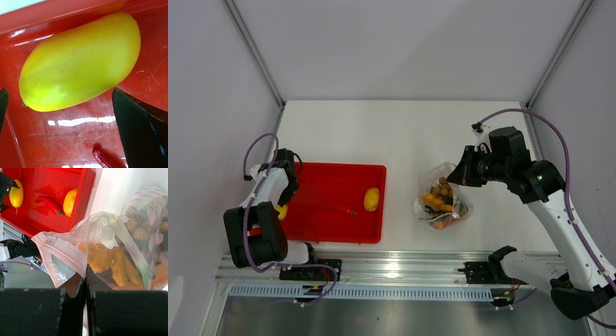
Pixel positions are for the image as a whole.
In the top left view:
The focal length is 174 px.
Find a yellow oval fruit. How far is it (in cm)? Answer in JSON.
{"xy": [82, 62], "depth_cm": 12.9}
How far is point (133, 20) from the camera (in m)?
0.144
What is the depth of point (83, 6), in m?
0.108
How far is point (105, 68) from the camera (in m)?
0.130
